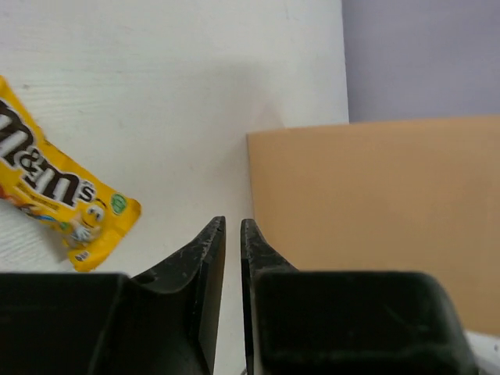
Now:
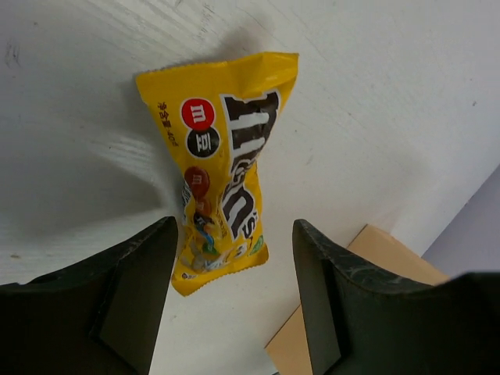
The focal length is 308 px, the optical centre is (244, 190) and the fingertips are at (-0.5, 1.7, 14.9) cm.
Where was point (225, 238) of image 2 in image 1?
[60, 210]
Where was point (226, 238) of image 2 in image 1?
[62, 209]
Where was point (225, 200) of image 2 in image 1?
[40, 187]
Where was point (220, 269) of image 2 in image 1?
[104, 236]
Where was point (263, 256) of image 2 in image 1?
[137, 207]
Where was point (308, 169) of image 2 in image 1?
[129, 129]
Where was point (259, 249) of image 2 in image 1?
[127, 204]
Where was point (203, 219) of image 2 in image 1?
[24, 207]
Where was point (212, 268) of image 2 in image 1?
[87, 238]
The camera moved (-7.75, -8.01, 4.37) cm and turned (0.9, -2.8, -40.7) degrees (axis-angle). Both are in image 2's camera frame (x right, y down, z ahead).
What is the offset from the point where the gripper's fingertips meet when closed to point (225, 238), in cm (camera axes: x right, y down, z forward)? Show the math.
Same point in image 1: (60, 210)
Lens distortion: small
Corrected for the turn = (60, 210) rotated by (-0.9, 2.8, 40.7) degrees = (108, 98)
Shift in y = 98 − 238 = -140 px
Pixels from centre = 98 − 190 = -92 px
Depth = (focal length × move down − pixels from centre × move ahead) / shift = (308 × (-8.01) − (-92) × 4.37) / (-140) = (-2467.08 − (-402.04)) / (-140) = -2065.04 / (-140) = 14.8 cm
Right of the camera = (x − centre x) × depth / focal length = (225 − 244) × 14.8 / 308 = -0.9 cm
Down from the camera = (y − centre y) × depth / focal length = (238 − 190) × 14.8 / 308 = 2.3 cm
Offset = (right, down, depth) − fingertips = (-0.9, 2.3, 14.8) − (-0.5, 1.7, 14.9) = (-0.4, 0.6, -0.1) cm
If I closed now, would that point be between the fingertips? yes
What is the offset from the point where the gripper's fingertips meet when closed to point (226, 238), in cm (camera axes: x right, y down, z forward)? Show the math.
Same point in image 1: (62, 209)
Lens distortion: small
Corrected for the turn = (62, 209) rotated by (-0.9, 2.8, 40.7) degrees = (110, 98)
Shift in y = 98 − 238 = -140 px
Pixels from centre = 98 − 190 = -92 px
Depth = (focal length × move down − pixels from centre × move ahead) / shift = (308 × (-8.01) − (-92) × 4.37) / (-140) = (-2467.08 − (-402.04)) / (-140) = -2065.04 / (-140) = 14.8 cm
Right of the camera = (x − centre x) × depth / focal length = (226 − 244) × 14.8 / 308 = -0.9 cm
Down from the camera = (y − centre y) × depth / focal length = (238 − 190) × 14.8 / 308 = 2.3 cm
Offset = (right, down, depth) − fingertips = (-0.9, 2.3, 14.8) − (-0.5, 1.7, 14.9) = (-0.4, 0.6, -0.1) cm
If I closed now, would that point be between the fingertips? yes
